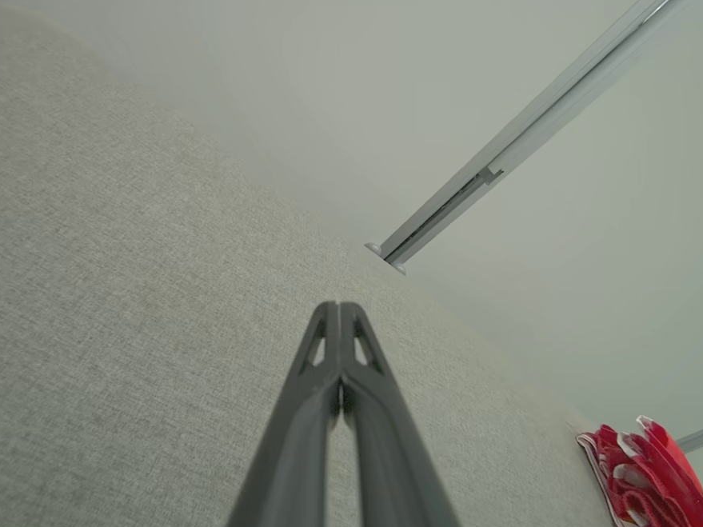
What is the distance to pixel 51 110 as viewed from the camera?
10.18 inches

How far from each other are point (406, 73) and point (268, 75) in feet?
0.74

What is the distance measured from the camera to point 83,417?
0.491 ft

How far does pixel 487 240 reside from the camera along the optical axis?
793mm

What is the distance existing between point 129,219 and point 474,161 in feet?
2.02

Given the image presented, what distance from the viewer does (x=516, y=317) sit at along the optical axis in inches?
34.96

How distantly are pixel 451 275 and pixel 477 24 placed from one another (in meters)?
0.46

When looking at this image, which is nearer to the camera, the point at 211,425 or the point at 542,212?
the point at 211,425

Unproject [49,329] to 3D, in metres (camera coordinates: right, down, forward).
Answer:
(-0.130, 0.028, 0.163)

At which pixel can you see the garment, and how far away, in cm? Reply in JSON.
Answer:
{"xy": [661, 496], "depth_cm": 37.5}

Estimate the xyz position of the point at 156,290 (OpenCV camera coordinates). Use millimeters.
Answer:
(-106, 15, 211)

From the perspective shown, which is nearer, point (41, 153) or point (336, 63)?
point (41, 153)

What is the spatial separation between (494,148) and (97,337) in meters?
0.68

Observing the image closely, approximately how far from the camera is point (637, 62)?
2.008 ft

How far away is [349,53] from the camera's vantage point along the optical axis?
63.2 cm

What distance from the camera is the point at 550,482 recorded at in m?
0.35

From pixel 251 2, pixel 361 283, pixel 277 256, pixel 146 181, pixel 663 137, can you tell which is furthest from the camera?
pixel 663 137

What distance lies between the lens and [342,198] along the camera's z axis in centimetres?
76.6
